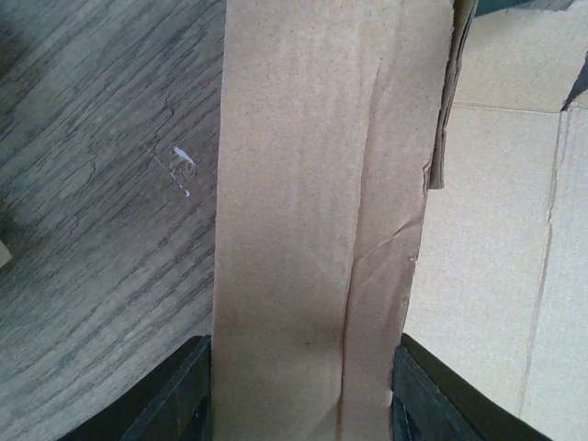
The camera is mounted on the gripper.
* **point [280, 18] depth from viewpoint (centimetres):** 8
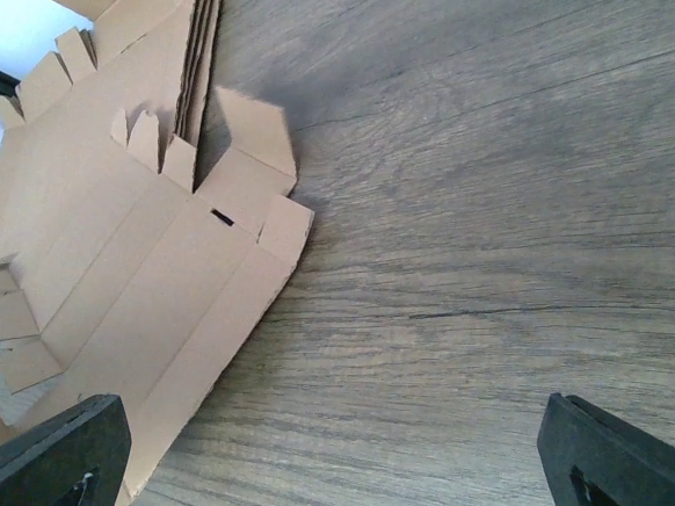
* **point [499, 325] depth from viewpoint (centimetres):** 21
